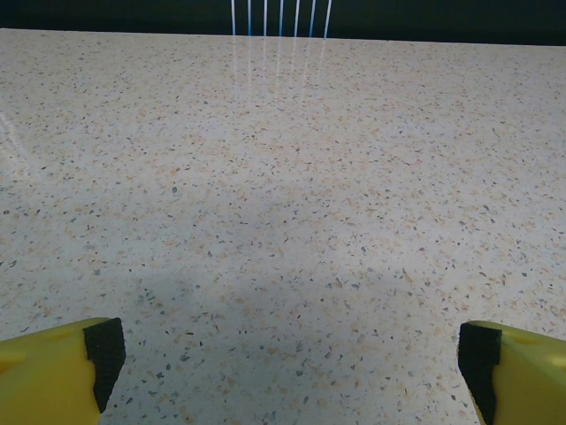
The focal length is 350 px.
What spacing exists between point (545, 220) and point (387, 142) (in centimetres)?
12.1

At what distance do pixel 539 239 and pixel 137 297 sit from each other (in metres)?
0.244

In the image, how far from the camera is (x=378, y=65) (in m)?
0.363

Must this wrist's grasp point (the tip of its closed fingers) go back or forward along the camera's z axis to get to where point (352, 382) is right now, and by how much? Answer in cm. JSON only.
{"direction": "forward", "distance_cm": 6.3}

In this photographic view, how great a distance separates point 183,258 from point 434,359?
140 millimetres

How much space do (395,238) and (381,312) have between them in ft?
0.169

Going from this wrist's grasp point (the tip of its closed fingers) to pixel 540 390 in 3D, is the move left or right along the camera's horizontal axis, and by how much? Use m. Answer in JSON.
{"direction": "right", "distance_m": 0.047}

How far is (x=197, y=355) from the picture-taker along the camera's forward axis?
0.159 metres

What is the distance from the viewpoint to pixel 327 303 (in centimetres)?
18.1

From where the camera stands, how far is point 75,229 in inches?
7.94

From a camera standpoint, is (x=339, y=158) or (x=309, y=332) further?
(x=339, y=158)

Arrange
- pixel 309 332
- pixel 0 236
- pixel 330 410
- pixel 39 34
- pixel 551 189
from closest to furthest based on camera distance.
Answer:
pixel 330 410 < pixel 309 332 < pixel 0 236 < pixel 551 189 < pixel 39 34

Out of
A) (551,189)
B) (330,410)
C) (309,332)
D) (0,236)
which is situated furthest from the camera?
(551,189)

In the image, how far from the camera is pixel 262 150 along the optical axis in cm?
25.9

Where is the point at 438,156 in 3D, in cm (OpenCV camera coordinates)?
(12.1, -4.4, 26.8)

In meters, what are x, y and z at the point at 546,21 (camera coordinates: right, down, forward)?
(0.337, -0.243, 0.436)

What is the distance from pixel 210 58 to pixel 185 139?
0.133 meters

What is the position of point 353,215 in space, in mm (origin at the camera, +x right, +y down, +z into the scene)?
(45, 2, 222)

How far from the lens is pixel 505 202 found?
0.785 feet

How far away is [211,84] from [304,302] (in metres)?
0.228

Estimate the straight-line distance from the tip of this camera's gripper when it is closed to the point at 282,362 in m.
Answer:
0.076

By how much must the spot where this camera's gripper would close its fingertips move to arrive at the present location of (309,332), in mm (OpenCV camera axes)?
(12, 25, 77)

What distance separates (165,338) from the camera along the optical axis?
0.164 m

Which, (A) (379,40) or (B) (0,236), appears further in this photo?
(A) (379,40)

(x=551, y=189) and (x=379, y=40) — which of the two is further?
(x=379, y=40)

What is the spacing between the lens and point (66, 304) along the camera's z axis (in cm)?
17.2

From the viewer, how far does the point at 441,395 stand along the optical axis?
6.08 inches
